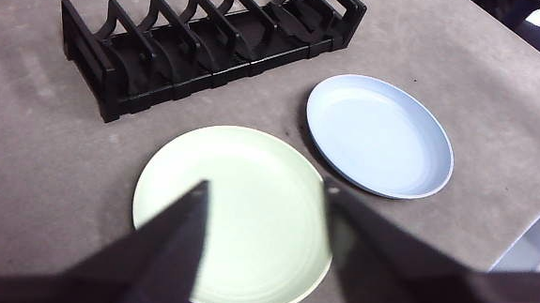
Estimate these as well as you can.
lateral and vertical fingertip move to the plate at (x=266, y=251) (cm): left by 0.0 and down by 20.3
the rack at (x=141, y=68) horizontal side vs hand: left
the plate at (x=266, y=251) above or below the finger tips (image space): below
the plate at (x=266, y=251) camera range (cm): 41.1
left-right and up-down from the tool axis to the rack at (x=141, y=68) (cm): left by 14.5 and down by 5.9
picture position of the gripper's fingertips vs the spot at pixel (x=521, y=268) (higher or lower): higher
